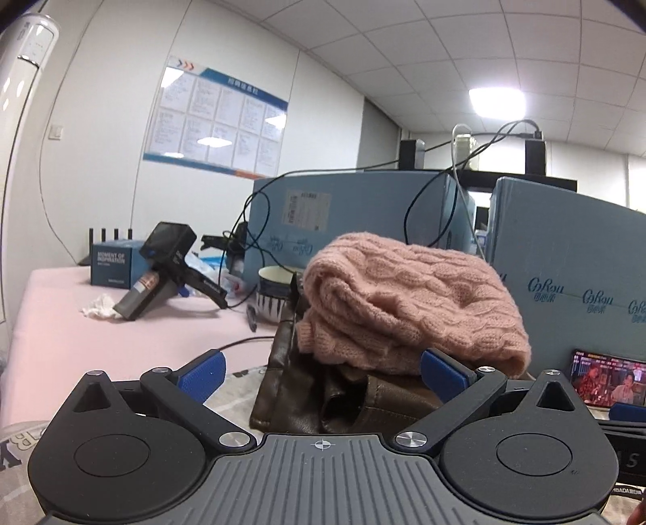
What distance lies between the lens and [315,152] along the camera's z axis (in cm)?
270.5

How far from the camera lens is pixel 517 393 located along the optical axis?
0.080m

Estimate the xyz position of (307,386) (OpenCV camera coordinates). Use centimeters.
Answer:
(-1.4, 8.4, 22.3)

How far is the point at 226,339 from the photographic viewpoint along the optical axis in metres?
0.402

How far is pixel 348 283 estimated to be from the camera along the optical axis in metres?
0.236

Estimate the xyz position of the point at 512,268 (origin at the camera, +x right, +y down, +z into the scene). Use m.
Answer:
(0.241, -0.012, 0.335)

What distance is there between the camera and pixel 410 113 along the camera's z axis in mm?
3373

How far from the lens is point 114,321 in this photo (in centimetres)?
36.6

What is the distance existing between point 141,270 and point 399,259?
0.548 meters

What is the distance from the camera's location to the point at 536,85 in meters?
1.859

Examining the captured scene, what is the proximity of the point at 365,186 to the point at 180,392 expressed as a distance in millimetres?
452

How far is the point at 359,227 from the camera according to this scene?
487 mm

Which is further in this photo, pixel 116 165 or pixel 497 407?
pixel 116 165

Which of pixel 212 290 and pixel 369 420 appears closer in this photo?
pixel 369 420

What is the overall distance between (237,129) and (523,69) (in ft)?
8.216

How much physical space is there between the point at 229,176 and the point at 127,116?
35.63 inches

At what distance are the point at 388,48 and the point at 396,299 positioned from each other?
279.0 cm

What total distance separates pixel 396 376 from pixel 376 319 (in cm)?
5.1

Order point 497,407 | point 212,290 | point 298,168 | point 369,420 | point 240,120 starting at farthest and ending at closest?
1. point 298,168
2. point 240,120
3. point 212,290
4. point 369,420
5. point 497,407

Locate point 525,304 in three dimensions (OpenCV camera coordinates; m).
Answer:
(0.259, 0.034, 0.328)

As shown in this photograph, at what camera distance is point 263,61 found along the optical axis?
6.597 feet

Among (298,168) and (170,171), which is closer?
(170,171)

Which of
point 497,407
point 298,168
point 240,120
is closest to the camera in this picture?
point 497,407
